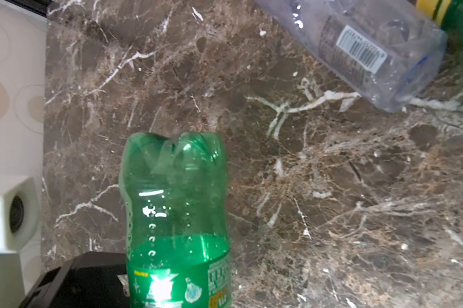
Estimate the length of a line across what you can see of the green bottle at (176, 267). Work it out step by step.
Actual size: about 5.6 cm
Edge pixels: (127, 269), (229, 265)
Size in the image = sqrt((229 - 127)^2 + (269 - 265)^2) = 102 px
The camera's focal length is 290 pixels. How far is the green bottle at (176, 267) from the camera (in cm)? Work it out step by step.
Depth = focal length * actual size / size in the image = 290 * 5.6 / 102 = 15.9 cm
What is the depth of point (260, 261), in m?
0.26
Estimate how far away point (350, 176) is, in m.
0.21
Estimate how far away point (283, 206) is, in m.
0.25
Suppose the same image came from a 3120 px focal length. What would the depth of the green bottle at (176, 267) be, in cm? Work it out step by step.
Depth = focal length * actual size / size in the image = 3120 * 5.6 / 102 = 171.3 cm
